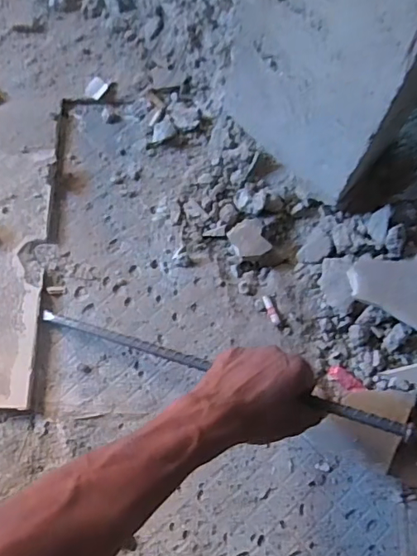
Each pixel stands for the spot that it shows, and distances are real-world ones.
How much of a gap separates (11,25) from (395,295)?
0.594 metres

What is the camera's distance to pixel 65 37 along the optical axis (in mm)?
691

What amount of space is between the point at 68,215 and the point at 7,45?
0.255 metres

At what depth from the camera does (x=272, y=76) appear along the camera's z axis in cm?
54.5

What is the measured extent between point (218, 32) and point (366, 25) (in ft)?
0.756

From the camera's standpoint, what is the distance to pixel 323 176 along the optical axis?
1.948ft

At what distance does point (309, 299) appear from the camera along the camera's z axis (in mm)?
594

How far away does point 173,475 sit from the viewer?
0.339 meters

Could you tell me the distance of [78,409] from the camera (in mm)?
533

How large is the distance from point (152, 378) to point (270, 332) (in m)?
0.142

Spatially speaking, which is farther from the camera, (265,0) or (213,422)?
(265,0)

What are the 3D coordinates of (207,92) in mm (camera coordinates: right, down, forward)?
(-3, -227, 661)

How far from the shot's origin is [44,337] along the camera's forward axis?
0.560 metres

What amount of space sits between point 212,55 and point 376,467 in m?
0.502

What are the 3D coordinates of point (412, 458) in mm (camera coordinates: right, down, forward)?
(217, 195, 533)

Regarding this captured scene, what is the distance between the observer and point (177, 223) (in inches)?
24.00

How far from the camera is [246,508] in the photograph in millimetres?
502

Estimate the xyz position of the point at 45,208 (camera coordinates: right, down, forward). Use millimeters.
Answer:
(-195, -80, 604)

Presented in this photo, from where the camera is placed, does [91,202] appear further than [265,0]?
Yes

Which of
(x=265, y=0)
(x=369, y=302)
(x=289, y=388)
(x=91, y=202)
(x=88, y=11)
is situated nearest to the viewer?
(x=289, y=388)

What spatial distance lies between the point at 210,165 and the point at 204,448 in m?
0.376

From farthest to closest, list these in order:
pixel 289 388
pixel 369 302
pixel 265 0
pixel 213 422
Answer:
pixel 369 302 → pixel 265 0 → pixel 289 388 → pixel 213 422

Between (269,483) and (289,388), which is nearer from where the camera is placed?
(289,388)
